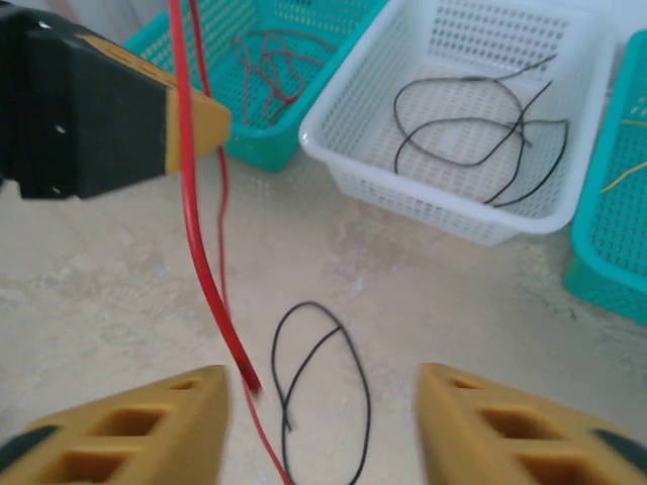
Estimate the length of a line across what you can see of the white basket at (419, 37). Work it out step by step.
Real size: about 26.7 cm
Edges: (334, 75), (593, 142)
Size in pixels = sqrt((593 - 334)^2 + (142 - 75)^2) = 268 px
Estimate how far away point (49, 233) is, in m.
0.485
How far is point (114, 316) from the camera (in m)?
0.425
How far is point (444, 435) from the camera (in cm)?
7.6
